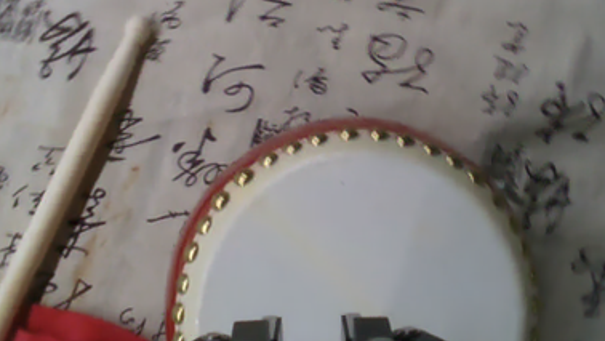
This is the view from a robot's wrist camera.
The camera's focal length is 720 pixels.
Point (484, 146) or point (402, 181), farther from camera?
point (484, 146)
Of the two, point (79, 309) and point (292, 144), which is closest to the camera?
point (292, 144)
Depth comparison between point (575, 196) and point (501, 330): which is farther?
point (575, 196)
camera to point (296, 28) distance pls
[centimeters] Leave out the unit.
43.6
